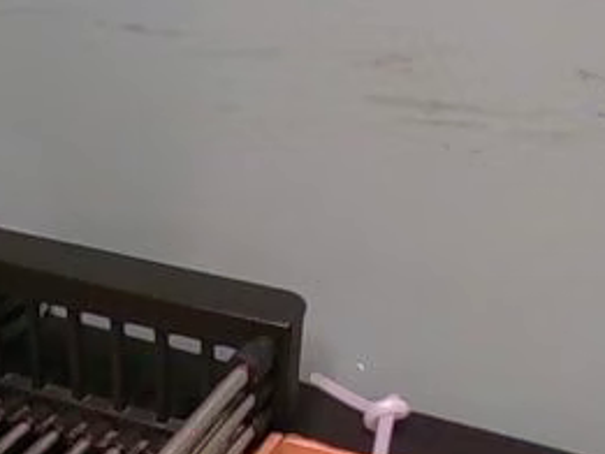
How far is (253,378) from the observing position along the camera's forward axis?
1.187 feet

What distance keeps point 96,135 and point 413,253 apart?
191mm

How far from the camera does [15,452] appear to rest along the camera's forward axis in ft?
1.369

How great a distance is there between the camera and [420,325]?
46.8 cm

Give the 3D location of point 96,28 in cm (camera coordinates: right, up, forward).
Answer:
(-10.9, 10.4, 49.6)

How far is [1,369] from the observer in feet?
1.488

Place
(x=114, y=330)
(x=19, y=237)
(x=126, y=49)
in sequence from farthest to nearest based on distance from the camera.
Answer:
(x=126, y=49) → (x=19, y=237) → (x=114, y=330)

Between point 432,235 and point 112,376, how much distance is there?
0.550 ft

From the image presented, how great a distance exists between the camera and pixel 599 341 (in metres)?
0.432

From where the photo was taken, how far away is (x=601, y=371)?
43.5 centimetres

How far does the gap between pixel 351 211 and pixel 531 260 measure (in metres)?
0.094

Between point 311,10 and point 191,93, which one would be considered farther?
point 191,93

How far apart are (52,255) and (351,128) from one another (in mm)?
155

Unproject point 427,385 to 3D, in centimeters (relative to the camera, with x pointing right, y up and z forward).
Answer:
(6.6, -8.4, 47.7)

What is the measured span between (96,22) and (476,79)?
0.206m

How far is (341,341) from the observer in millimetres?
491

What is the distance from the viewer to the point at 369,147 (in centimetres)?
45.0

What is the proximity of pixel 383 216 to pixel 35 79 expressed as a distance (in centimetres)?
21.5

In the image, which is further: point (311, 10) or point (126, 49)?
point (126, 49)

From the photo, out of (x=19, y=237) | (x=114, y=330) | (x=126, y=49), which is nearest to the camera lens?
(x=114, y=330)

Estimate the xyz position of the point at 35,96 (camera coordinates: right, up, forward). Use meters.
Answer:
(-0.150, 0.073, 0.527)

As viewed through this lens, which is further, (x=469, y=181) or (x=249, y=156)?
(x=249, y=156)

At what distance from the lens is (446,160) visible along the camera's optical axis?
436 mm
